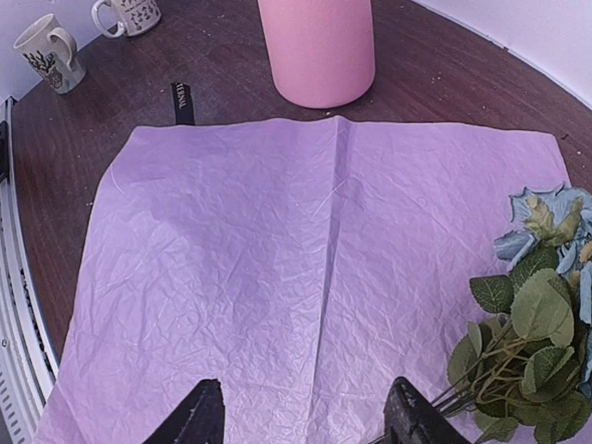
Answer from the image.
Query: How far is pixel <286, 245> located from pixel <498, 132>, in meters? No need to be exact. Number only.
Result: 0.26
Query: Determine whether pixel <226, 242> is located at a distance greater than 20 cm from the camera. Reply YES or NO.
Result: YES
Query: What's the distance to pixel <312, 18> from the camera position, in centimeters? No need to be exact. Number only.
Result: 26
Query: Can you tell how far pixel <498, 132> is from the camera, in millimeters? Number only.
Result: 326
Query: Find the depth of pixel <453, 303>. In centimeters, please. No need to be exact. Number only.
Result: 26
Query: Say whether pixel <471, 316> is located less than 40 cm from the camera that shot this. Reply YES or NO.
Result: YES
